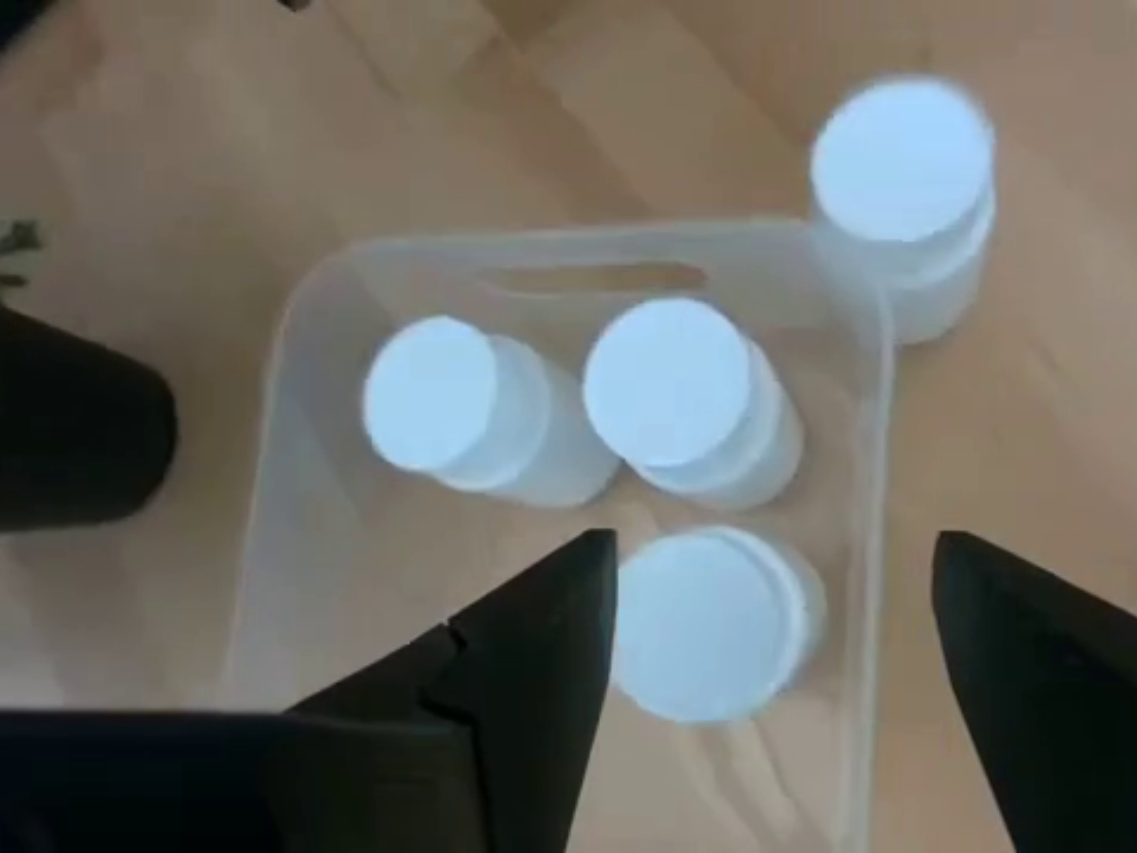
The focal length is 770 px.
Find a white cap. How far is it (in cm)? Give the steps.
Location: (718, 591)
Edges: (712, 721), (727, 528)
Apparent span = √((727 - 712)² + (721 - 528)²) = 194 px
True span ≈ 3.7 cm
Depth = focal length · true span / apparent span = 770 · 3.7 / 194 = 14.7 cm
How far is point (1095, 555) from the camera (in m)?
0.195
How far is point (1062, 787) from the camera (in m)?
0.074
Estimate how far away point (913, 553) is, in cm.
20.8
